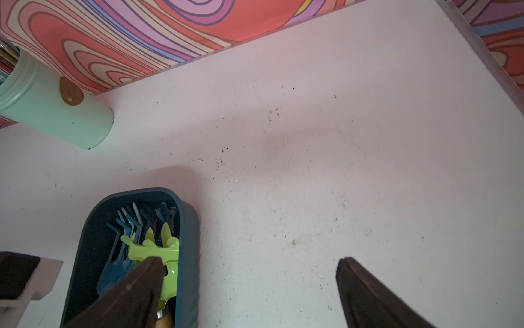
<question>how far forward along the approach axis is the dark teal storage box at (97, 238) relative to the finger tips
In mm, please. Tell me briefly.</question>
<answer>139 mm more.</answer>
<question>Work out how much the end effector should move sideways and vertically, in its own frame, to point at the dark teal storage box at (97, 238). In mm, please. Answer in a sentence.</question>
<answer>It's 242 mm to the left and 133 mm down.</answer>
